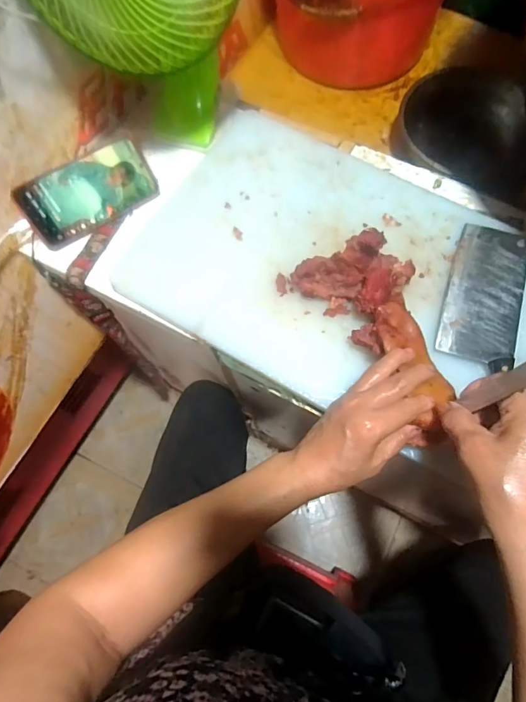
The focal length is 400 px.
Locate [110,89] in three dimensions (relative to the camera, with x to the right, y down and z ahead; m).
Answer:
(-0.210, -0.361, 0.604)

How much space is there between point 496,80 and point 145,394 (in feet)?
3.443

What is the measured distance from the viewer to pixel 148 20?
0.411 metres

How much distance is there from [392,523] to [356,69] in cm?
99.1

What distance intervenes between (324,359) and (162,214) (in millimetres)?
282

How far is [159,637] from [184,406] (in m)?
0.318

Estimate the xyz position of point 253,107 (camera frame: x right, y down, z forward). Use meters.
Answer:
(-0.012, -0.352, 0.618)

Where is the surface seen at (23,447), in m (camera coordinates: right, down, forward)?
(-0.429, 0.177, 0.734)

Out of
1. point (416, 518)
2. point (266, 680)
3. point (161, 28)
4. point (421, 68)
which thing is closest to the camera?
point (266, 680)

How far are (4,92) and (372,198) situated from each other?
0.441 metres

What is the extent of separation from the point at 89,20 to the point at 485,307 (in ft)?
1.618

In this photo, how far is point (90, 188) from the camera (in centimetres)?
54.3

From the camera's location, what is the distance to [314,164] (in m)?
0.554

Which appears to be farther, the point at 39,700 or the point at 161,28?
the point at 161,28

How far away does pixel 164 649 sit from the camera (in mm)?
352

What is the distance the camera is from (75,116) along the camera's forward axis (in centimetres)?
57.2

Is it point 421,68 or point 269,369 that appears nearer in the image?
point 269,369

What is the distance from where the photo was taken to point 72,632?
0.262 m

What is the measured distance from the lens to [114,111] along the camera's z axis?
2.040ft

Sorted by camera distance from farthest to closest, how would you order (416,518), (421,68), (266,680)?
(416,518) → (421,68) → (266,680)

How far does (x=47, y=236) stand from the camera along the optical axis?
0.551m

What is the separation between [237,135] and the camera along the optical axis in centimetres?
58.6

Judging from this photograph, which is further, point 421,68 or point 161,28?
point 421,68
